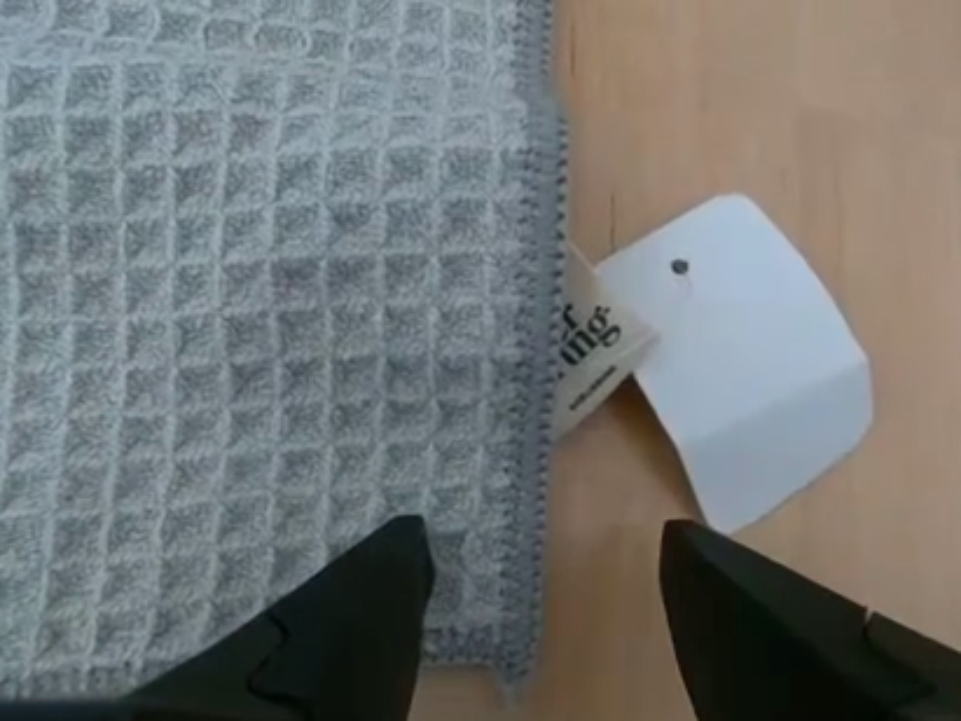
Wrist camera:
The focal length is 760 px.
In an upside-down mirrored copy of this picture, flipped only top to bottom, which half holds the white tag near (754, 375): right or left?
Answer:
right
Would tapping the grey-blue waffle-weave towel near (146, 237) from the left move it closer to the middle of the image?
Answer:
yes
